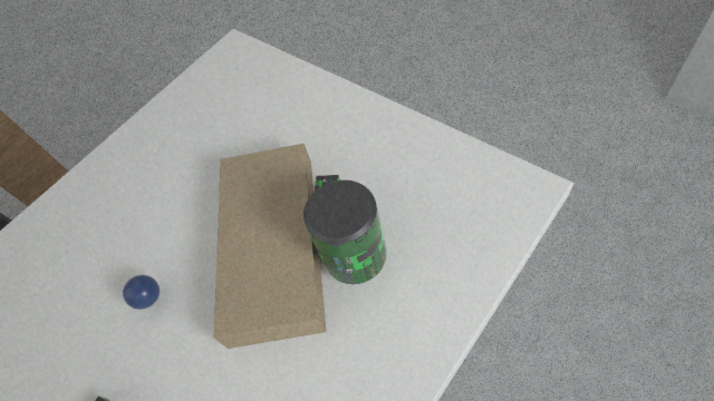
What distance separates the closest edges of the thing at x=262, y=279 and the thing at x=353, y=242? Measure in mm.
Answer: 5
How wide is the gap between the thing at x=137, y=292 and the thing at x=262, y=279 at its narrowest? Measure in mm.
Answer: 79
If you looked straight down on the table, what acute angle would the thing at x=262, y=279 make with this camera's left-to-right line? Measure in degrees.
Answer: 83
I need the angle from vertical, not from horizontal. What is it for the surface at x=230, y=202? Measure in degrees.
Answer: 90
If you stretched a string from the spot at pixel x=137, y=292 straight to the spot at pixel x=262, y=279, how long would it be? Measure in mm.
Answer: 146
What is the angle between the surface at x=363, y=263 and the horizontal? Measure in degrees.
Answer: 90
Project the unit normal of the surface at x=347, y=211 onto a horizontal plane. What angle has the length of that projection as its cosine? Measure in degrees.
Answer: 90
